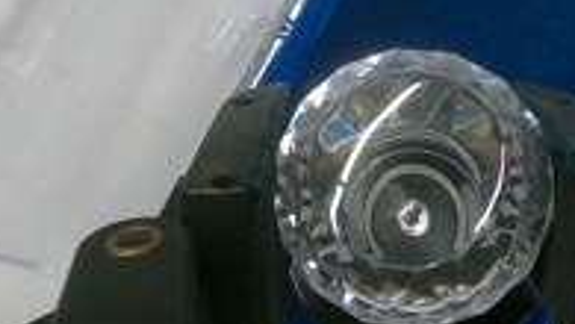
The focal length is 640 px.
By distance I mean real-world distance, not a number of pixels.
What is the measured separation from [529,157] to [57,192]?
12.5 cm

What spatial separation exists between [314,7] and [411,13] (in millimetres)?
22

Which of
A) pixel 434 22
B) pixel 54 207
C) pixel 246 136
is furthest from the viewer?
pixel 54 207

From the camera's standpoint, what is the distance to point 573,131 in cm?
9.1

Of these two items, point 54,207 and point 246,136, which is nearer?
point 246,136

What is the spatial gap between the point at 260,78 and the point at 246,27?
27 mm

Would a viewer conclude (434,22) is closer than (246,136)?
No

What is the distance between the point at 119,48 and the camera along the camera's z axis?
0.580 ft

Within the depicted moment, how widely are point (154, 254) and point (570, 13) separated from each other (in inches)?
4.25

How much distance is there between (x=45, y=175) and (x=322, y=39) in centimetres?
8.2

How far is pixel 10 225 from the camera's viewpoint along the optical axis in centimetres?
17.4

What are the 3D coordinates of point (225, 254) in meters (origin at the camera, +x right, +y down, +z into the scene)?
(-0.008, 0.012, 0.083)

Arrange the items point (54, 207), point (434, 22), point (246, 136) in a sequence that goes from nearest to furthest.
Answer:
point (246, 136) → point (434, 22) → point (54, 207)

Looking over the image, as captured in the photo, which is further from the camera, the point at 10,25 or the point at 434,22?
the point at 10,25

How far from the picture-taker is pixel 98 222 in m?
0.168

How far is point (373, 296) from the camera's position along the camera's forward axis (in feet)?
0.293

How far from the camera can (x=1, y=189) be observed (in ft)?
0.578

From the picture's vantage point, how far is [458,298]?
0.087 meters

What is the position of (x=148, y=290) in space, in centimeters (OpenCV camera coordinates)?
(-1.5, 1.4, 7.1)

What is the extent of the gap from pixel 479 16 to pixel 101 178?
102 millimetres

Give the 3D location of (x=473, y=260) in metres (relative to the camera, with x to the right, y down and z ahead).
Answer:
(0.026, 0.014, 0.088)

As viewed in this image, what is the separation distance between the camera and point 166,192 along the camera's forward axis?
166 mm

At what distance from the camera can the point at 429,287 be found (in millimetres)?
88
